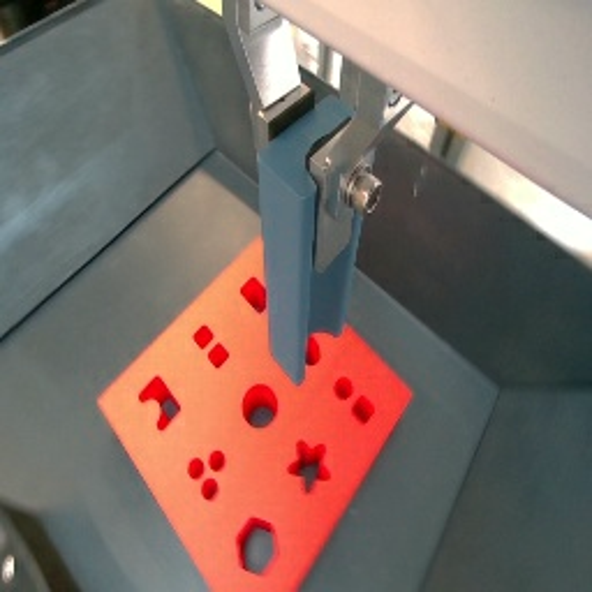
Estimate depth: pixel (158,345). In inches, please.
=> around 15.3 in
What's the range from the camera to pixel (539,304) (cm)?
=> around 36.2 cm
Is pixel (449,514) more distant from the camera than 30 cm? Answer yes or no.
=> yes
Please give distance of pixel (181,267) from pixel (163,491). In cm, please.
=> around 23.3 cm
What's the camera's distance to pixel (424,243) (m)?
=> around 0.421 m
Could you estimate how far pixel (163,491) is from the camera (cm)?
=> around 32.9 cm
